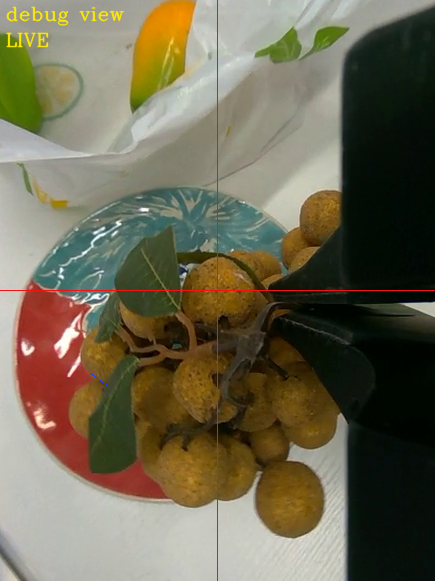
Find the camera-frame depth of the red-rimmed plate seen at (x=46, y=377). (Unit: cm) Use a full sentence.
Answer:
In camera coordinates, the red-rimmed plate seen at (x=46, y=377) has a depth of 28.1 centimetres.
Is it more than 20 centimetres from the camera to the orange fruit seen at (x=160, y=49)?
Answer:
yes
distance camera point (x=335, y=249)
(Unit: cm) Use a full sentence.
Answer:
The range from the camera to point (x=335, y=249) is 8.5 centimetres.
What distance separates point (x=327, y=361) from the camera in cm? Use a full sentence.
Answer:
Point (x=327, y=361) is at a depth of 9.0 centimetres.
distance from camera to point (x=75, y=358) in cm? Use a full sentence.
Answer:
Point (x=75, y=358) sits 28.7 centimetres from the camera.
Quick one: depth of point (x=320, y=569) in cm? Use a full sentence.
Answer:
The distance between the lens and point (x=320, y=569) is 25.1 centimetres.
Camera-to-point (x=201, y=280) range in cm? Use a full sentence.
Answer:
Point (x=201, y=280) appears at a camera distance of 12.9 centimetres.
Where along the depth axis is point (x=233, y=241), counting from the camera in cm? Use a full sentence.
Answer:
Measured from the camera, point (x=233, y=241) is 30.4 centimetres away.
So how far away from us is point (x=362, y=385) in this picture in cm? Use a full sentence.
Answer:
In camera coordinates, point (x=362, y=385) has a depth of 6.9 centimetres.
